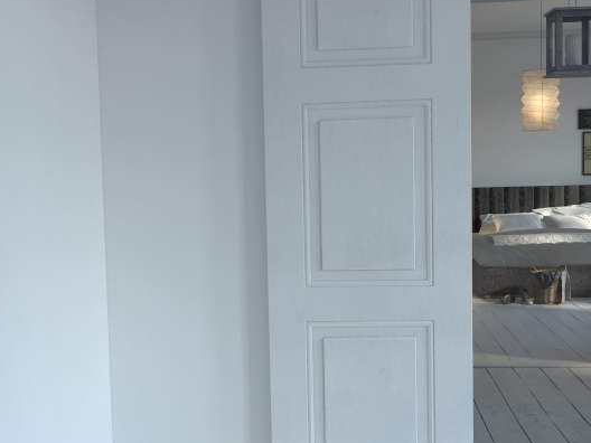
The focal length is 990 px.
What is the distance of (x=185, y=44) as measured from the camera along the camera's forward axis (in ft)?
11.0

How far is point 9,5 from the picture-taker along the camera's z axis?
99.9 inches

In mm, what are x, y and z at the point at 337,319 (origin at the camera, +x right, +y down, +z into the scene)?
(138, 325, 3290)

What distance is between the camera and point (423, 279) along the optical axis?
3.27 metres

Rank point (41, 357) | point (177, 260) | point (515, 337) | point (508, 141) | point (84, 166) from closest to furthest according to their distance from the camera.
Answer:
point (41, 357) < point (84, 166) < point (177, 260) < point (515, 337) < point (508, 141)

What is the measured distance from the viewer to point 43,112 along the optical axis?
2.78 meters

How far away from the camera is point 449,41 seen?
10.6 feet

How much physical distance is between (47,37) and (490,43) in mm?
9507

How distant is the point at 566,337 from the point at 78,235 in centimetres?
518

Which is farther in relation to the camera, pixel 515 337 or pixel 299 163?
pixel 515 337

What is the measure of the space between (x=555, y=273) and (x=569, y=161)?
2941 millimetres

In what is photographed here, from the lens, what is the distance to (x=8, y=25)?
2.53 m

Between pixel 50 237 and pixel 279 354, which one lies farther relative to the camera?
pixel 279 354

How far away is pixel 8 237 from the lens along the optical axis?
8.14 feet

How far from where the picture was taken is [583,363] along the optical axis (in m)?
6.39

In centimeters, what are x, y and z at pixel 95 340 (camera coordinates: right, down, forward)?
(-66, 40, 326)

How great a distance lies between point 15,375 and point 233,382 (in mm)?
1044

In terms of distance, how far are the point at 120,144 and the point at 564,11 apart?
2.54m

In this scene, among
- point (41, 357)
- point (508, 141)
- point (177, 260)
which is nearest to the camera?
point (41, 357)

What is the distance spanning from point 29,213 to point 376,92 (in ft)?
3.97

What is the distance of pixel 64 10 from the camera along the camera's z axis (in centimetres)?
301

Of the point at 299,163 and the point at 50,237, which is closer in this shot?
the point at 50,237

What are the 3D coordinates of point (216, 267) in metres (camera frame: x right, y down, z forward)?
(-0.27, 0.16, 3.38)
